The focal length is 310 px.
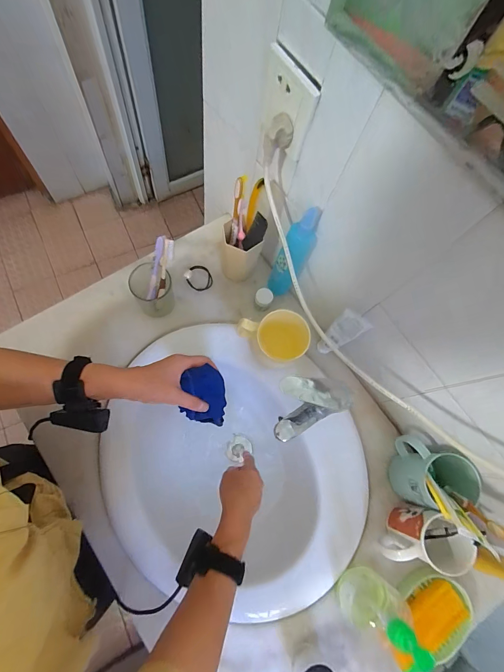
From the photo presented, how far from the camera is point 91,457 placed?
1.802 feet

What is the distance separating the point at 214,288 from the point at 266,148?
27.3 centimetres

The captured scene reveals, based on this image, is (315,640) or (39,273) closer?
(315,640)

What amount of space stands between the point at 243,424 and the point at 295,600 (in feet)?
1.027

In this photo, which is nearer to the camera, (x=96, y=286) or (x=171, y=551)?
(x=171, y=551)

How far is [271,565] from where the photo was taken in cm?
46.3

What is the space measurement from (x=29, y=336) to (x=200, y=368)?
36.6 cm

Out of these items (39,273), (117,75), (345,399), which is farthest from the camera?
(39,273)

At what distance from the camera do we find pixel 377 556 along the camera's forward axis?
48.8cm

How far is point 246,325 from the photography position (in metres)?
0.507

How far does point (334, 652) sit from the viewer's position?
448 millimetres

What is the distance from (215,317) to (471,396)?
43.1cm

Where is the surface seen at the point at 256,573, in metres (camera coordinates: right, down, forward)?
(0.006, 0.391, 0.459)

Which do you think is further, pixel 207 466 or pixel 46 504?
pixel 207 466

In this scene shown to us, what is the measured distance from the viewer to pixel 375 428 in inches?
23.34

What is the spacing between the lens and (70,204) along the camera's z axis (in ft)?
4.985

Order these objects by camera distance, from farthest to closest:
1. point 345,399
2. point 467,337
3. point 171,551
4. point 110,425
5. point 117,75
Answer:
point 117,75
point 110,425
point 171,551
point 345,399
point 467,337

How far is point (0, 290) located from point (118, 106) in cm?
94.7

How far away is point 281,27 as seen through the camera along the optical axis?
38.8cm

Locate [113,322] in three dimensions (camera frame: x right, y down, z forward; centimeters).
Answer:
(-27.2, -1.9, 58.1)

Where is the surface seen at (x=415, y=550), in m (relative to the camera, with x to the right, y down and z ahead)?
(0.241, 0.325, 0.441)

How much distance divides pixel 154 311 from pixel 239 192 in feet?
0.856

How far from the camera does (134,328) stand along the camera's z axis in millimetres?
587
